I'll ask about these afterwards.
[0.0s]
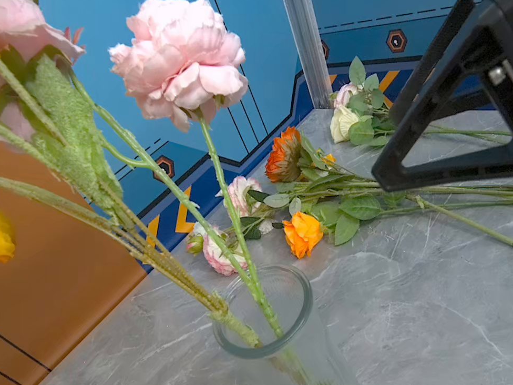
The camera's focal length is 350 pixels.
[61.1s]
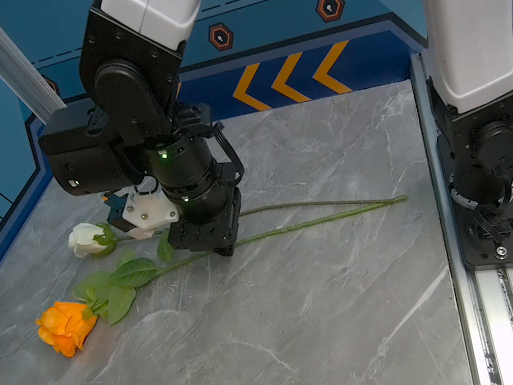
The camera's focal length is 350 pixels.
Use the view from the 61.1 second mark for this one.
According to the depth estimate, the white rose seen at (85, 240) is 51 centimeters from the camera.
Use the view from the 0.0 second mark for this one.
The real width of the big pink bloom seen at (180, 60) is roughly 7 centimeters.
